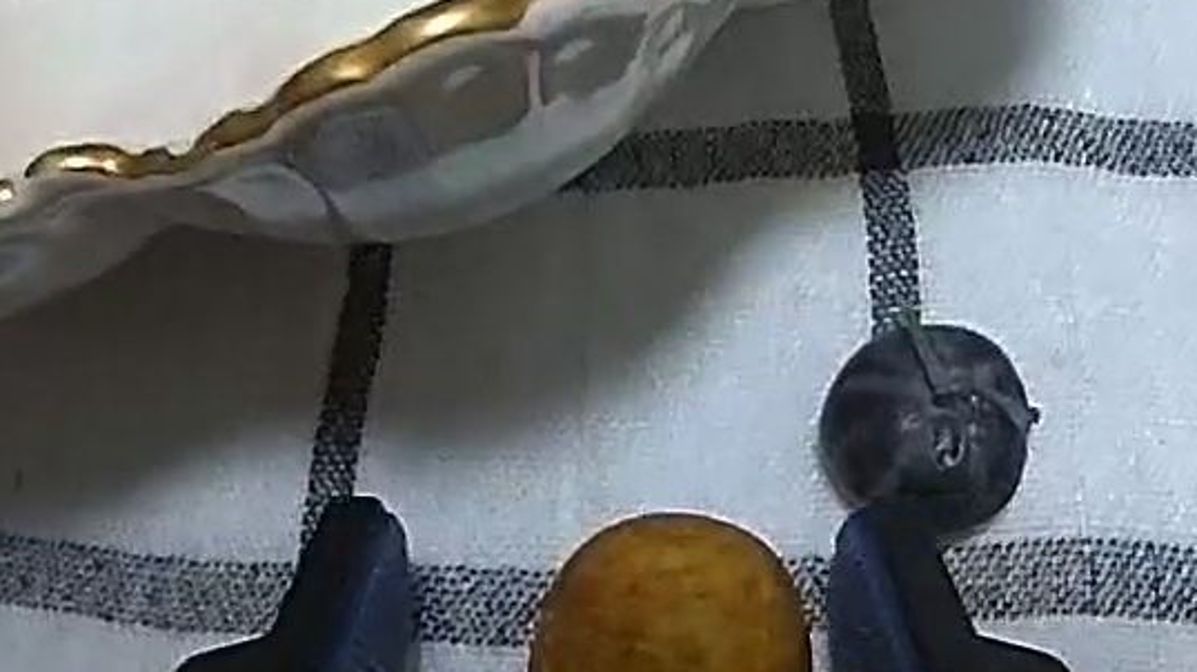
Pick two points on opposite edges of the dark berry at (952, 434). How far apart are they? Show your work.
True size ≈ 2.1 cm
Edges: (830, 387), (1027, 464)
Size in the image = √((1027 - 830)² + (464 - 387)²) = 212 px
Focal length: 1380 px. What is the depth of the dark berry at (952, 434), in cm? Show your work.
Distance from the camera = focal length · true size / size in the image = 1380 · 2.1 / 212 = 13.7 cm
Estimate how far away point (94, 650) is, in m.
0.133
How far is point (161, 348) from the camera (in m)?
0.154
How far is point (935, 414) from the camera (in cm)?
12.7
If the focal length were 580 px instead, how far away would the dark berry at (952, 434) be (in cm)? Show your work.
Distance from the camera = focal length · true size / size in the image = 580 · 2.1 / 212 = 5.7 cm
